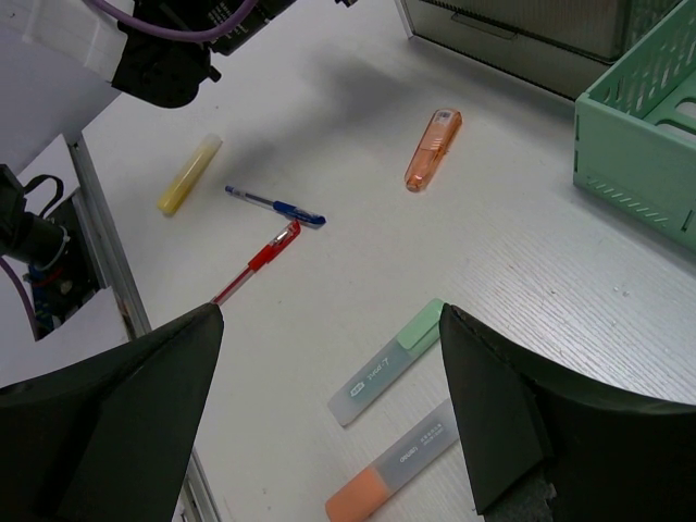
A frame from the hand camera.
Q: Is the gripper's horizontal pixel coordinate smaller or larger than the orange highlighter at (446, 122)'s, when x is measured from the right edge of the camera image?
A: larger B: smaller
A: A
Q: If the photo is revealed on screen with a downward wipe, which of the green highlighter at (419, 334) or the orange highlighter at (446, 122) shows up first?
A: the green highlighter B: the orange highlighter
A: B
